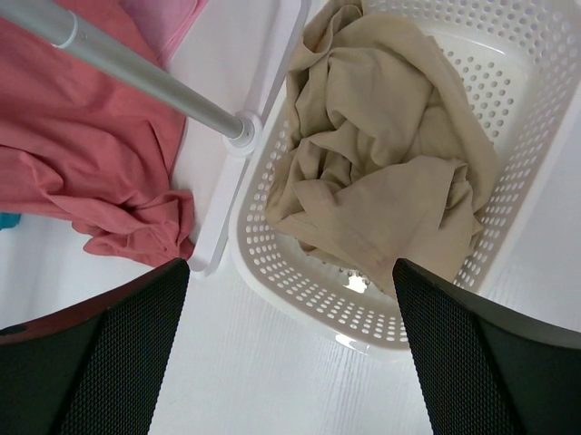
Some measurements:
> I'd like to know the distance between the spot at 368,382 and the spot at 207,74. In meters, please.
0.435 m.
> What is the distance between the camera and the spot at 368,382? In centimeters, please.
39.1 cm.
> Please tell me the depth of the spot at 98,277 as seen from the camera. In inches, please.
20.5 in.
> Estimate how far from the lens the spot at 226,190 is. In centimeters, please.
43.6 cm.
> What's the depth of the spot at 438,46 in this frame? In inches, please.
14.5 in.
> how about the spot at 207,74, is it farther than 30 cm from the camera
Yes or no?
Yes.
